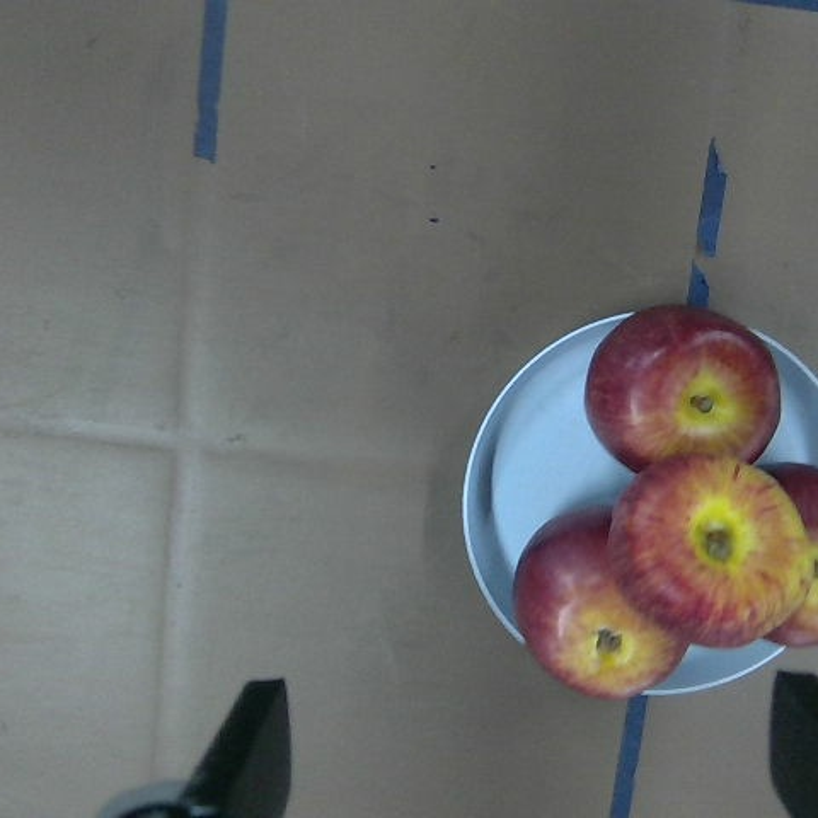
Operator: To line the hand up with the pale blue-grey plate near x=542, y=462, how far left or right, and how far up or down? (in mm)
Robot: 22 mm right; 11 mm up.
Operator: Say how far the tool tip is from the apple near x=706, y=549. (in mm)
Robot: Roughly 136 mm.
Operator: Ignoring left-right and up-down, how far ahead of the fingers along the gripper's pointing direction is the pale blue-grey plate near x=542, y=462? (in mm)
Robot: Roughly 219 mm.
